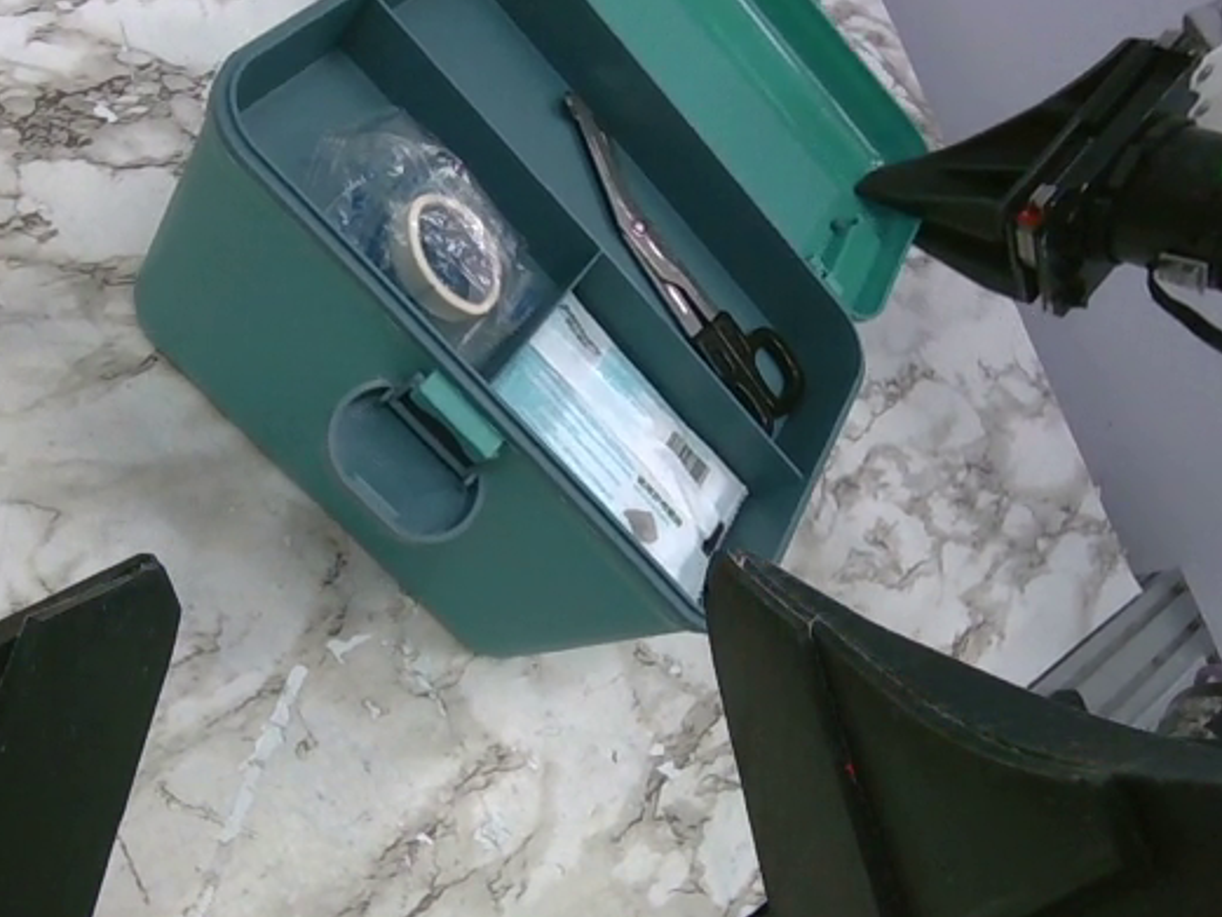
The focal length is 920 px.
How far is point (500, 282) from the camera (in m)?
0.279
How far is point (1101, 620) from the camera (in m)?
0.640
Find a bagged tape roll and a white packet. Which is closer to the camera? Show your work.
Bagged tape roll: at (446, 247), depth ~ 26.6 cm
White packet: at (629, 446), depth ~ 29.5 cm
Comparison: 26.6 < 29.5
Closer to the camera: bagged tape roll
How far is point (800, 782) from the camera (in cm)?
10.9
